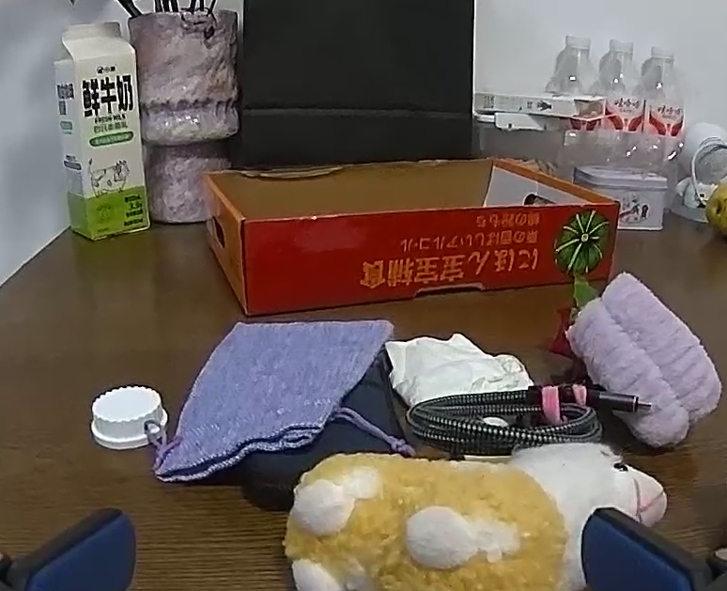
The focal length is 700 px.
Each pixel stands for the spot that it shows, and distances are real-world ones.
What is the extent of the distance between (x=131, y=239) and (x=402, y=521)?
1.932 feet

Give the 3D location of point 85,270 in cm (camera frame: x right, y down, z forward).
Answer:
(-26.3, -2.6, 62.7)

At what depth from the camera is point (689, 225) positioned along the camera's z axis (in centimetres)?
82.6

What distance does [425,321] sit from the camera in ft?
1.654

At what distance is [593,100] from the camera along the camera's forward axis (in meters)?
0.729

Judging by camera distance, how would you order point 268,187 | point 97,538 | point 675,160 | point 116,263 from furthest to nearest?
point 675,160, point 268,187, point 116,263, point 97,538

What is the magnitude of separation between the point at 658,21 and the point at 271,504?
0.842 m

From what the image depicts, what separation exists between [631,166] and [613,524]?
2.661ft

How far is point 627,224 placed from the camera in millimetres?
787

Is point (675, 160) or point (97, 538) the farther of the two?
point (675, 160)

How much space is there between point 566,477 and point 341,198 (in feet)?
1.768

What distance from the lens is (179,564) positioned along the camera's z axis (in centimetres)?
25.9

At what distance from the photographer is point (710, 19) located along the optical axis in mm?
839

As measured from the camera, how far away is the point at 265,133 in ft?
2.483

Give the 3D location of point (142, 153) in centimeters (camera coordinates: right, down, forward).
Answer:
(-24.1, -15.7, 73.2)

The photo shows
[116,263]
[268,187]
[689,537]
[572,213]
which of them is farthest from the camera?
[268,187]

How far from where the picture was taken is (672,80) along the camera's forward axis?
84.2 centimetres

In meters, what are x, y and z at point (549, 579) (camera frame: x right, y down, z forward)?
(0.057, 0.085, 0.195)

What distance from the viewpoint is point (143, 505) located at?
296mm

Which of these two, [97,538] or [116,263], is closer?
[97,538]

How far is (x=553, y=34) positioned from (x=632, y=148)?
0.589ft

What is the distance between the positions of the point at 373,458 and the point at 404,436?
3.11 inches

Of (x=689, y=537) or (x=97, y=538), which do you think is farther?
(x=689, y=537)
